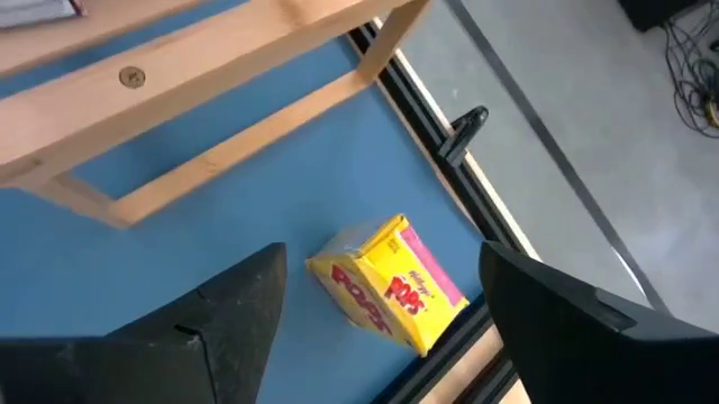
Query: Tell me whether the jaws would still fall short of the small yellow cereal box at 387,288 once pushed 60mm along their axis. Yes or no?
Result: yes
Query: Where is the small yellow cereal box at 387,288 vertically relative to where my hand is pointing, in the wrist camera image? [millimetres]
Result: down 62mm
